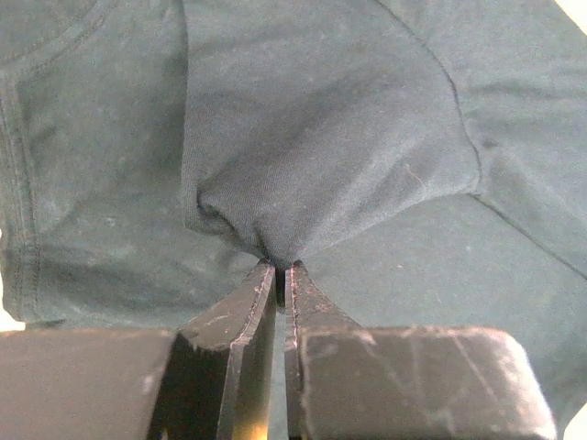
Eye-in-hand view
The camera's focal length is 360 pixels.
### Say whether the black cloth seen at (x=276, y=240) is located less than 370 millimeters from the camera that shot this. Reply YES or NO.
YES

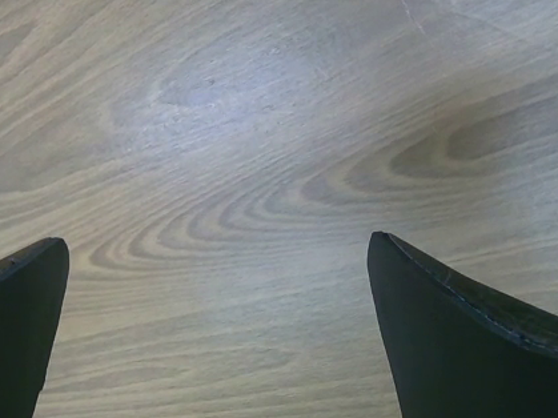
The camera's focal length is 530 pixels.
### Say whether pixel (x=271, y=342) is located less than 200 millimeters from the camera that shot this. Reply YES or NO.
NO

